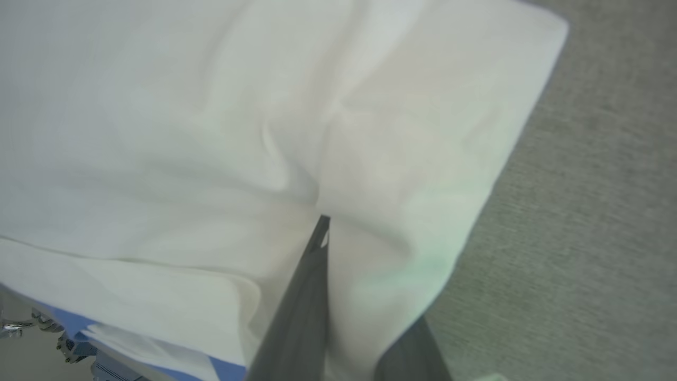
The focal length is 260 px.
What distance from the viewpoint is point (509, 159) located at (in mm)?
87

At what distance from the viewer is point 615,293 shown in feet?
0.282

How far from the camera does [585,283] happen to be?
8.8cm

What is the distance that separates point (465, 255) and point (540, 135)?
4.8cm

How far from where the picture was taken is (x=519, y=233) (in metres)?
0.090

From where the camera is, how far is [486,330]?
0.097m

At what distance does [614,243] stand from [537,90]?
0.058 m

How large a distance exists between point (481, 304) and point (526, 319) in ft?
0.055

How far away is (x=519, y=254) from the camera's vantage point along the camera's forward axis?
9.1cm

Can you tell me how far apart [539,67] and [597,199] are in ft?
0.156

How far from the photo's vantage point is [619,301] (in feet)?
0.282

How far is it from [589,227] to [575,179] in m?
0.017

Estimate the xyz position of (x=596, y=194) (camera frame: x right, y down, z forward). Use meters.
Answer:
(0.086, 0.002, 0.084)

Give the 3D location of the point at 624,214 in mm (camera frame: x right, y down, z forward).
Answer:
(95, 8, 83)

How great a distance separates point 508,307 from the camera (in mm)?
94

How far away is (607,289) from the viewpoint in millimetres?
87

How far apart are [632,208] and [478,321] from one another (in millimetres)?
64

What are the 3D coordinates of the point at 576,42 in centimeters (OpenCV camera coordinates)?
(7.7, -4.8, 8.0)
